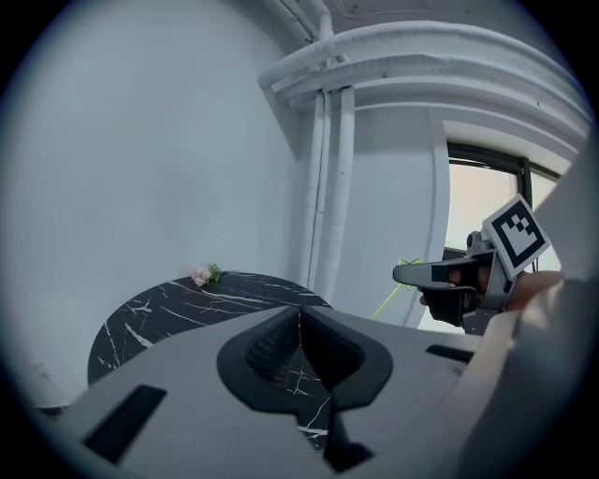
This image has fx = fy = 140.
### Range to the point at (340, 204) in mm? Just the number.
831

### Range to the point at (181, 283) in mm? Just the number.
555

### Range to the point at (326, 189) in mm? Just the number.
897

### Range to the point at (385, 247) in mm? Just the number.
925

### Range to the point at (295, 290) in mm? Just the number.
662

### Range to the point at (264, 155) in mm? Just the number.
939

